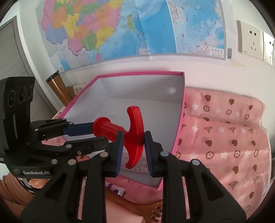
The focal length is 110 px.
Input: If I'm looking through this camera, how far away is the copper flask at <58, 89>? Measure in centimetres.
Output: It's roughly 42.5 cm from the lens.
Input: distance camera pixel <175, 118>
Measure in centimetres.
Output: About 26.3 cm from the camera.
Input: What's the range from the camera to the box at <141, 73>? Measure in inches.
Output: Approximately 10.9 in.
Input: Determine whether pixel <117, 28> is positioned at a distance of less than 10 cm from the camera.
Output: No
